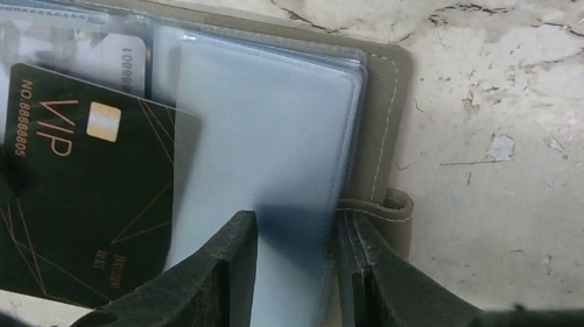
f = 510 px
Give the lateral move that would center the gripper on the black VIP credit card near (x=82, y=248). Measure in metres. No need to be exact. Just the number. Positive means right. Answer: -0.07
